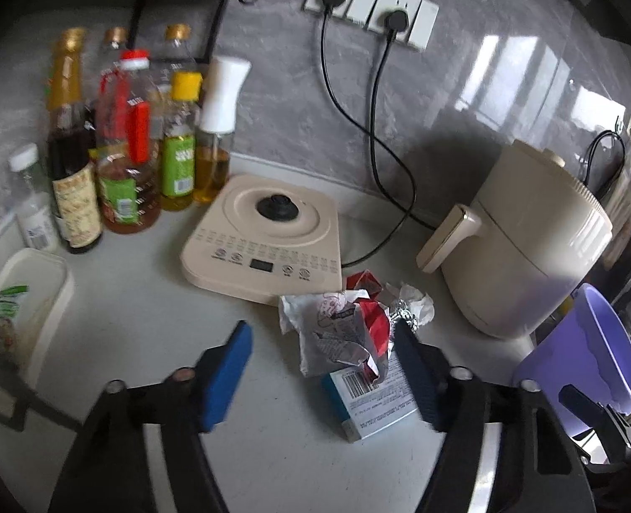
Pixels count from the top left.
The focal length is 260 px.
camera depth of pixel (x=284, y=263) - 26.7cm
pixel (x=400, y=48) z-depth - 26.1cm
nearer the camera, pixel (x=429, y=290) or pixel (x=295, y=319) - Pixel (x=295, y=319)
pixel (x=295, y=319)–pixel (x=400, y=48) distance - 37.7cm
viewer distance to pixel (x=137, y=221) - 25.5cm
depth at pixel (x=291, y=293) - 24.1cm
